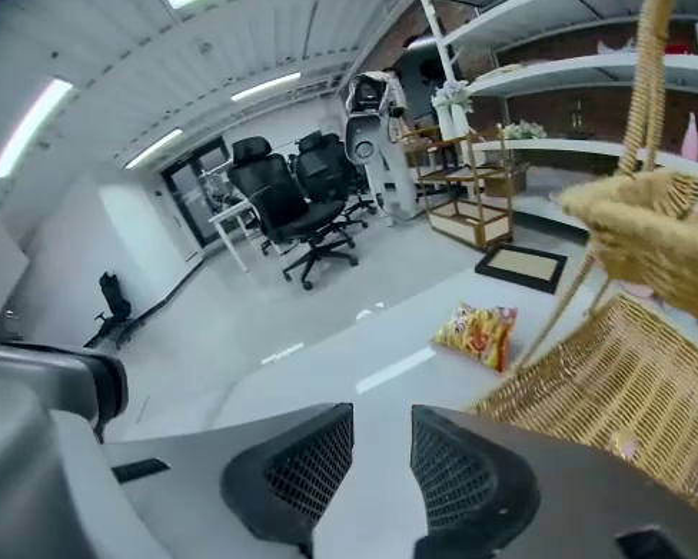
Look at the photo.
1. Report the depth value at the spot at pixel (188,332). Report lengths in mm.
1870 millimetres, roughly.
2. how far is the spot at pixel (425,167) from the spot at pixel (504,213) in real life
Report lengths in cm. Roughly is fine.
The distance is about 203 centimetres.
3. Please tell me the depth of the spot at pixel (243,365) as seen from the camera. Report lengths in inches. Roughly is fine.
Maybe 44 inches.
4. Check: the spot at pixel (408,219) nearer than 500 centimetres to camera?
Yes.
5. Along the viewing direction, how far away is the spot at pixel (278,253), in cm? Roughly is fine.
I'd say 277 centimetres.
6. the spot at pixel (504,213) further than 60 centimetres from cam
Yes.
